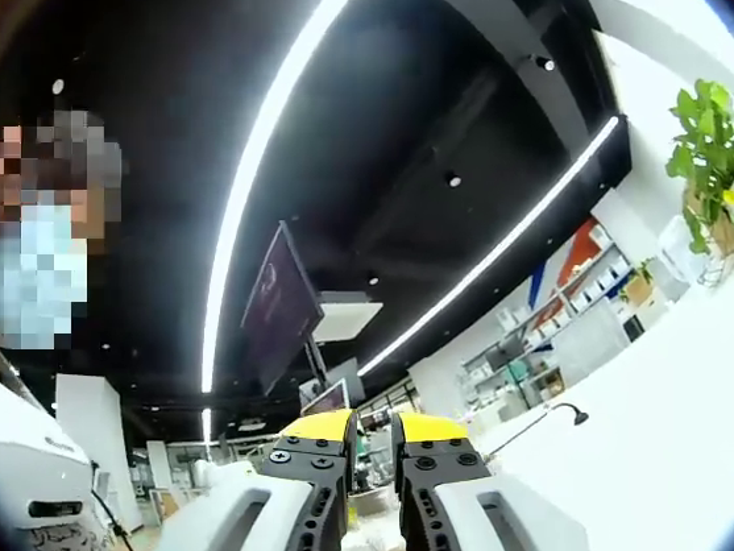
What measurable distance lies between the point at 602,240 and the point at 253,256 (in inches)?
212.21

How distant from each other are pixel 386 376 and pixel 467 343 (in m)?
1.847

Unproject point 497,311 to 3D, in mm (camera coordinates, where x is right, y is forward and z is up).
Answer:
(2742, 5364, -751)

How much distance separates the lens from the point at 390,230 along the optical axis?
3094 mm

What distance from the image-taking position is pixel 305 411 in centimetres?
90.0

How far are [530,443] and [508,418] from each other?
137.12 inches

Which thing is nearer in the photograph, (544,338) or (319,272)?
(319,272)

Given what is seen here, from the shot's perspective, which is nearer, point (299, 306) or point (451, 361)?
point (299, 306)

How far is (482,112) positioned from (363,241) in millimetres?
1906

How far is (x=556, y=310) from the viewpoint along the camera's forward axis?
14.097 ft

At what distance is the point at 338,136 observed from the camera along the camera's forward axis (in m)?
2.089

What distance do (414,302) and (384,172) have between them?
8.053ft

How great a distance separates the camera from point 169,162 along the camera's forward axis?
5.578 feet

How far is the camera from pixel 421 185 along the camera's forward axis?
8.962ft

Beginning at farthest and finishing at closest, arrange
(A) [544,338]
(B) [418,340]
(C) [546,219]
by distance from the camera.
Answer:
(B) [418,340] > (A) [544,338] > (C) [546,219]

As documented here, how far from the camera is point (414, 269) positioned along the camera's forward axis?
3772 millimetres

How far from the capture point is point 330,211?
2661 millimetres

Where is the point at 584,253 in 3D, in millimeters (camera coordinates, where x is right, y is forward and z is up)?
(3994, 3965, 441)

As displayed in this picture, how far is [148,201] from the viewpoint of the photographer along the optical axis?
1.838 m

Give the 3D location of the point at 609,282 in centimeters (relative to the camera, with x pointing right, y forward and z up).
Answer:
(406.0, 334.4, -8.0)

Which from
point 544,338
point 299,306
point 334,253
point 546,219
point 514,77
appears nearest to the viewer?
point 299,306

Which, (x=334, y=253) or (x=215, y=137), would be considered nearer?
(x=215, y=137)

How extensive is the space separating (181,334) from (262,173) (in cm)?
263.1
